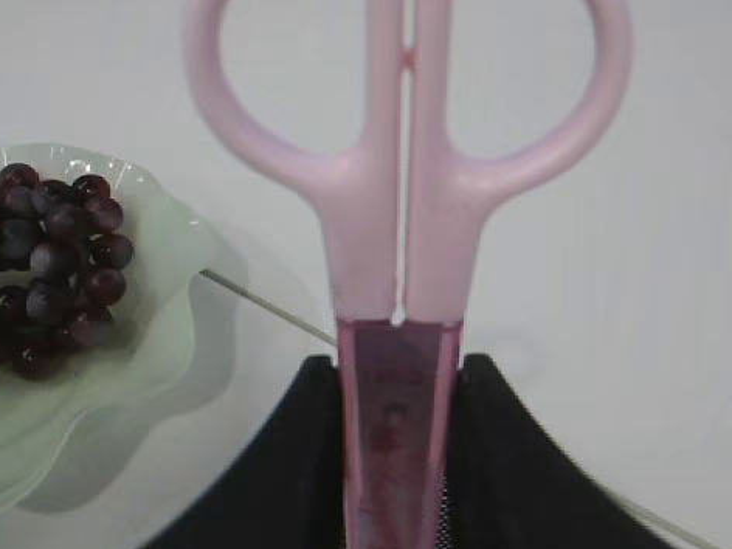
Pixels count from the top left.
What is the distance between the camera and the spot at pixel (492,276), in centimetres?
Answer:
It's 41.5 centimetres away.
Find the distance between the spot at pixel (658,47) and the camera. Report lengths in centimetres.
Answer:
Close to 60.0 centimetres.
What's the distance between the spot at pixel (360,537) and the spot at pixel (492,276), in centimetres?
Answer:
Around 29.6 centimetres, point to point.
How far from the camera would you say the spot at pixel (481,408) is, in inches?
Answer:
It's 3.9 inches away.
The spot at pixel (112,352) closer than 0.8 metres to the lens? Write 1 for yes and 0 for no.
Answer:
1
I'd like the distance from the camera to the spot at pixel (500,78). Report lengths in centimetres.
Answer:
The depth is 56.2 centimetres.
